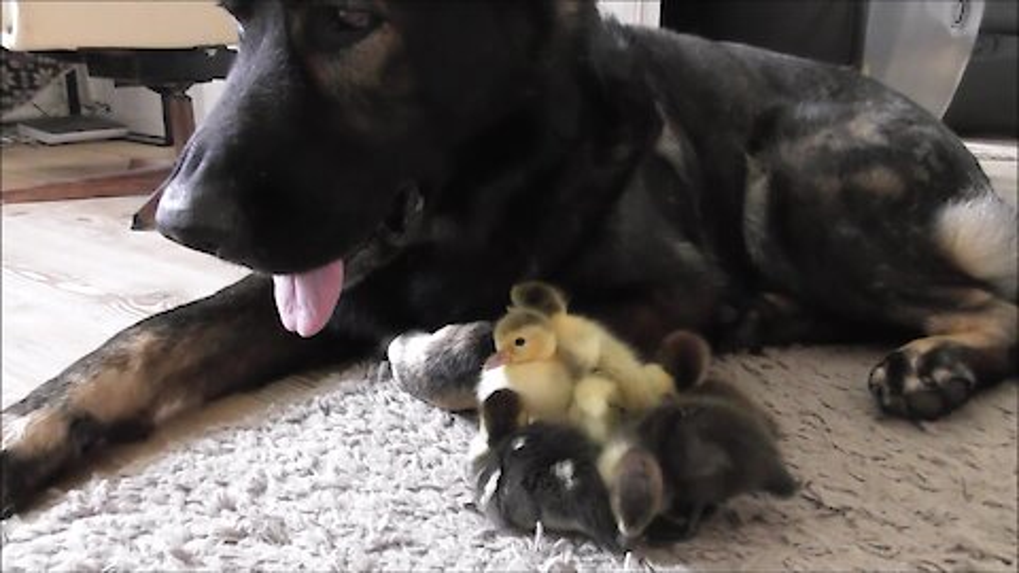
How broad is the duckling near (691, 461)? about 6.3 centimeters
